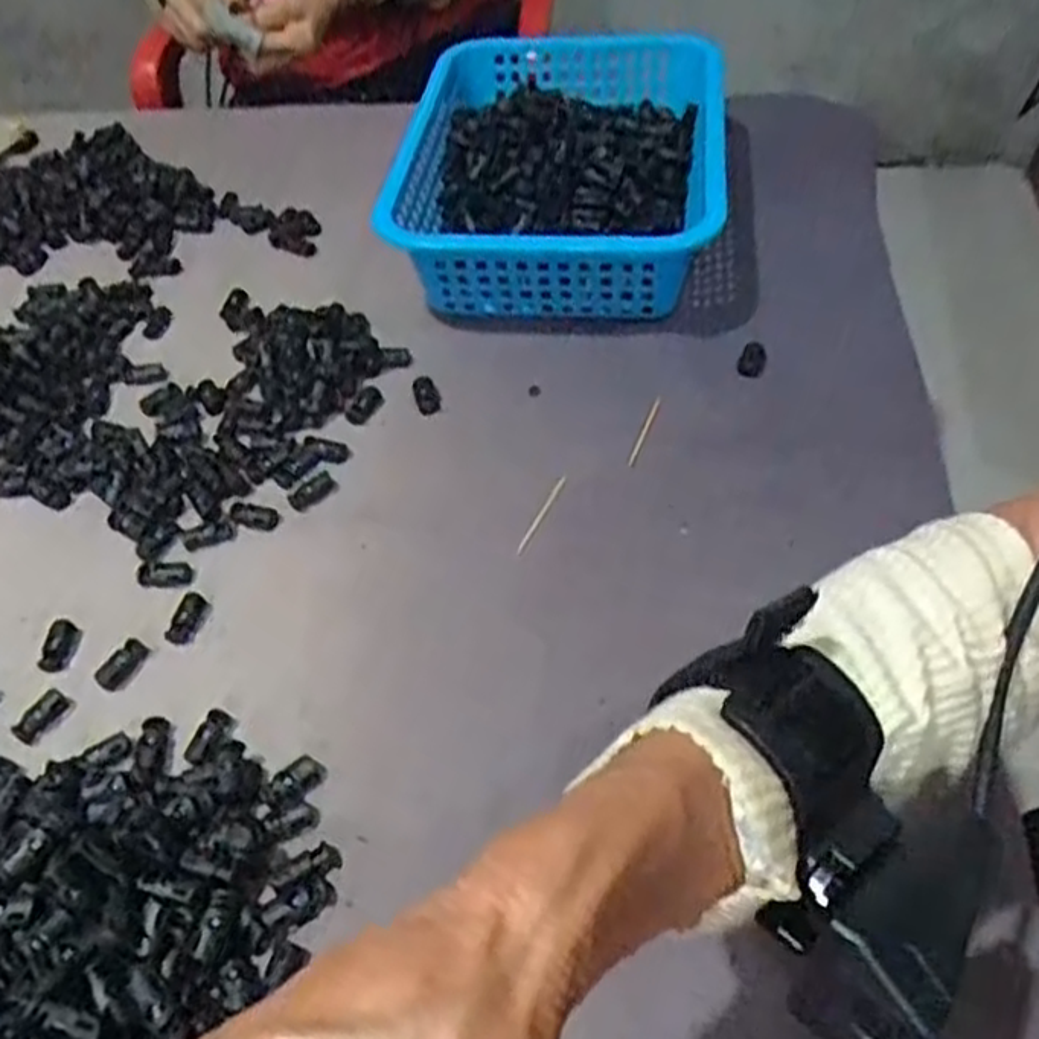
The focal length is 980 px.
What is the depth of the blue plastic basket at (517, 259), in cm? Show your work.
Endpoints: (373, 205), (727, 202)
True span: about 24.8 cm
Apparent span = sqrt((727 - 373)^2 + (205 - 202)^2) = 354 px
Distance from the camera = focal length * true span / apparent span = 980 * 24.8 / 354 = 68.7 cm
